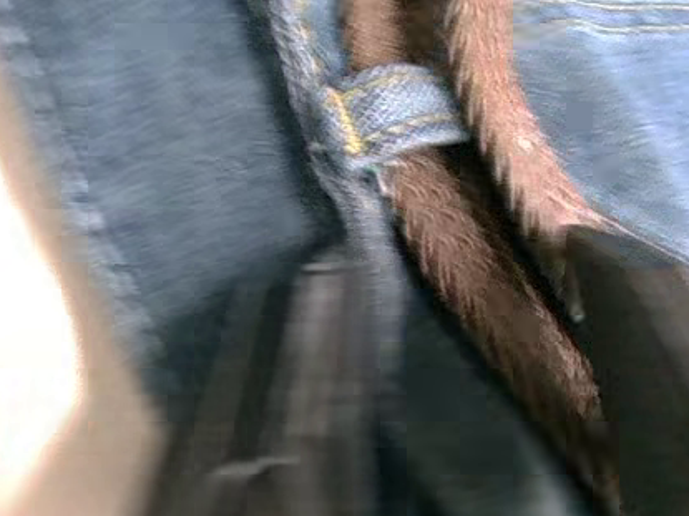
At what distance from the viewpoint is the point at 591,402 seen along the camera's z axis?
0.287ft

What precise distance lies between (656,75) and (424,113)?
9.7 cm

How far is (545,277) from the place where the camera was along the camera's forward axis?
95 millimetres

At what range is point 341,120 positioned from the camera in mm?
94

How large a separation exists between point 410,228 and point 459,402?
0.025m

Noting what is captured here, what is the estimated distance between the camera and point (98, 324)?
10.4 cm

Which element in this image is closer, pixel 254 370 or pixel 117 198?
pixel 254 370

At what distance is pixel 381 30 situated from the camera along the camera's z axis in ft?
0.319

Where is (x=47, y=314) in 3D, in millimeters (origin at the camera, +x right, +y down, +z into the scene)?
(-44, 8, 102)

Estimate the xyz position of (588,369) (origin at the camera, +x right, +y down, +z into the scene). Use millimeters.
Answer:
(33, 15, 86)

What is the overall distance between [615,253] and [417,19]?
4.8 centimetres

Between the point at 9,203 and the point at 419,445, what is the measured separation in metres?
0.070

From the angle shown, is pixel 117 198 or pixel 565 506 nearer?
pixel 565 506

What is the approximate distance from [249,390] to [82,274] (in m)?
0.053

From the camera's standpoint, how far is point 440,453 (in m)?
0.088

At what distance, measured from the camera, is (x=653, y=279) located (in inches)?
2.76

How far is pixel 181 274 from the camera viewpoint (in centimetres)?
9.6

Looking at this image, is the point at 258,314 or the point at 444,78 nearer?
the point at 258,314

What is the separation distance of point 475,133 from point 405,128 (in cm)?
1.1

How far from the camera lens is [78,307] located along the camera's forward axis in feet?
0.339

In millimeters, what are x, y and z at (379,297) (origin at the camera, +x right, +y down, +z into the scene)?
(5, 6, 95)
